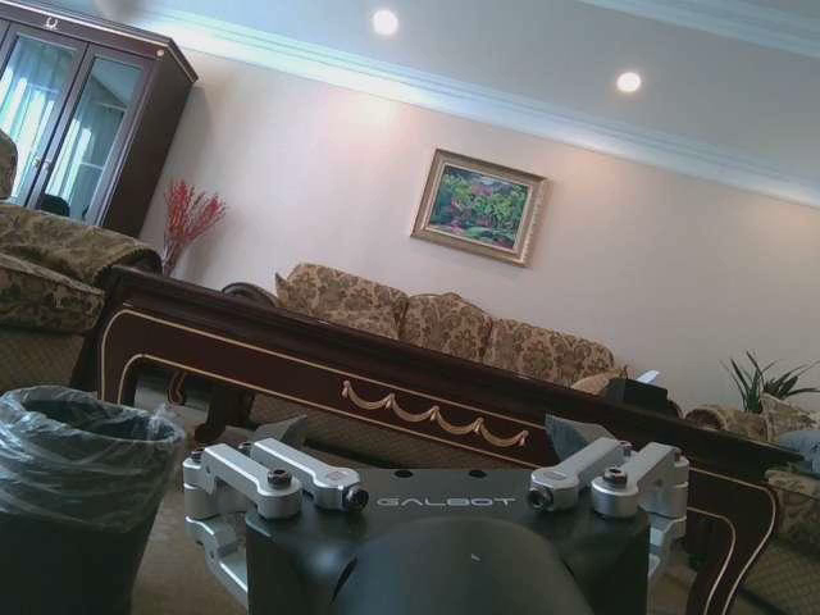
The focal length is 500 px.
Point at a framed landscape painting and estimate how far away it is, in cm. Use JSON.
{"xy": [479, 205], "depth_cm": 339.1}
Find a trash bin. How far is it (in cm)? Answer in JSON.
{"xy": [86, 464], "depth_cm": 60.0}
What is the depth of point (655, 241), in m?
3.352
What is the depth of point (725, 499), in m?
1.159
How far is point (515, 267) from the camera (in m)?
3.342
